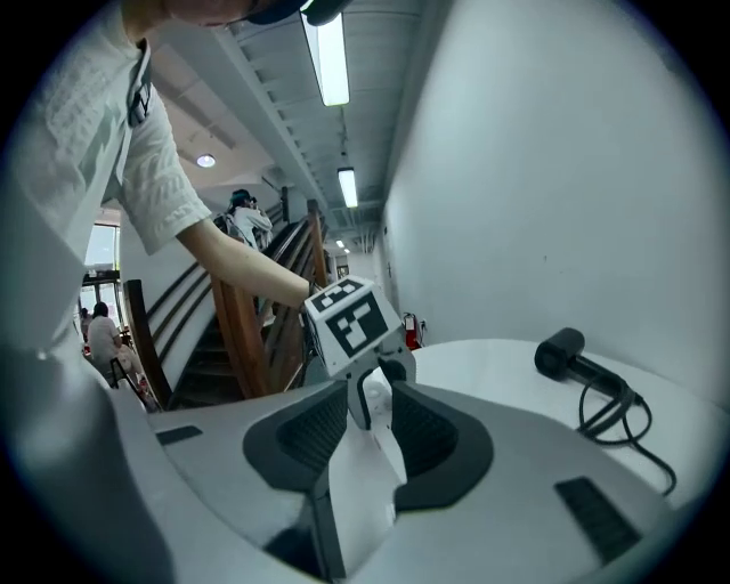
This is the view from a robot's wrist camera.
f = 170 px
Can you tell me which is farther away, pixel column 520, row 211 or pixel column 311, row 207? pixel column 311, row 207
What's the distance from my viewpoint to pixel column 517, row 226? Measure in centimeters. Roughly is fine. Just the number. 44
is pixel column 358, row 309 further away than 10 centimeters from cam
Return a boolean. True
